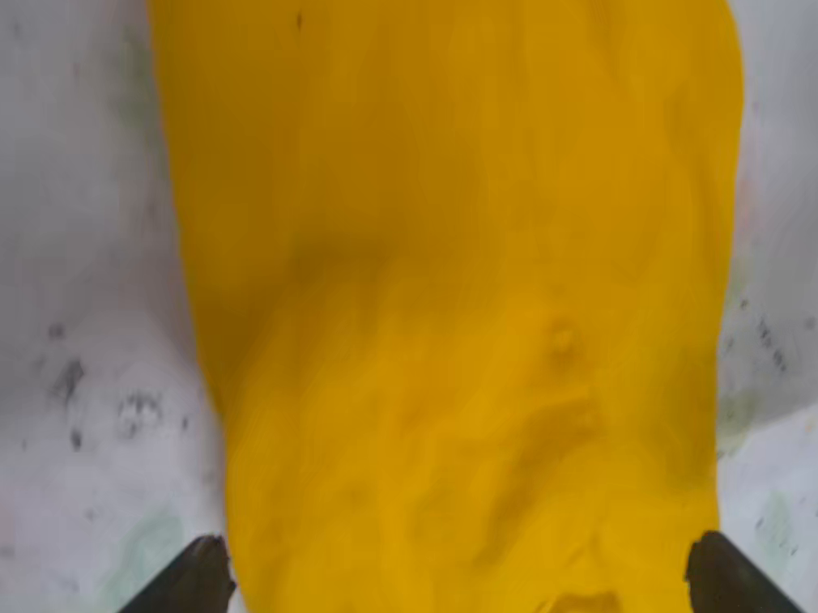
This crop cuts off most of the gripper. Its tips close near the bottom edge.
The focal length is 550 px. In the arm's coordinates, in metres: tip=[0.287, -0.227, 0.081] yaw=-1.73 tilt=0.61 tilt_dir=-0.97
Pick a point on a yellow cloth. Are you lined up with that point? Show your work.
Yellow cloth: at (445, 28)
Where the gripper would land if lowered straight down: (354, 448)
Gap right in the image ≈ 0.026 m
Gap up in the image ≈ 0.108 m
Image right, in the arm's axes = (cos(yaw), sin(yaw)) = (cos(-1.73), sin(-1.73)) = (-0.159, -0.987)
Image up, in the arm's axes = (-sin(yaw), cos(yaw)) = (0.987, -0.159)
Move = gap right × image right + gap up × image up = 0.026 × (-0.159, -0.987) + 0.108 × (0.987, -0.159) = (0.102, -0.043) m
New position = tip + move = (0.287, -0.227) + (0.102, -0.043) = (0.389, -0.270) m
Length of the move = √(0.102² + (-0.043)²) = 0.111 m
Lined up (within 0.02 m)? 0.111 ≥ 0.02, so no
